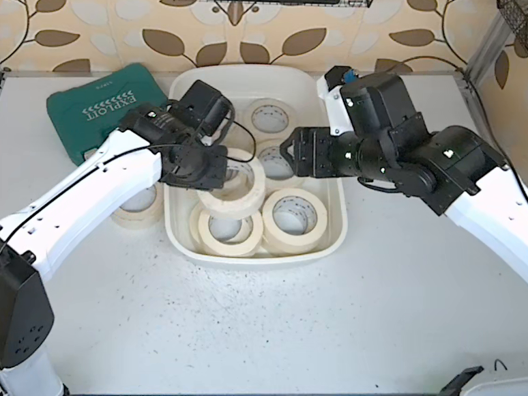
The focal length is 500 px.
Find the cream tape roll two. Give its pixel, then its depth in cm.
(294, 244), 88.0 cm
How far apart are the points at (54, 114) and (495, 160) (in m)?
0.879
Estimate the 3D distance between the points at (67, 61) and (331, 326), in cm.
84.3
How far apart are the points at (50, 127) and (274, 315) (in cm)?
60.9
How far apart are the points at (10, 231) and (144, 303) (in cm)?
47.2
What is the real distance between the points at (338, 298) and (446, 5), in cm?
68.8
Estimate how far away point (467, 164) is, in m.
0.492
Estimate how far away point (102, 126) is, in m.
1.079
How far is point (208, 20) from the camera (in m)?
1.143
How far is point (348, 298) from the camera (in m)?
0.890
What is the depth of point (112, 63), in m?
1.242
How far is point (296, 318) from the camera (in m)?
0.866
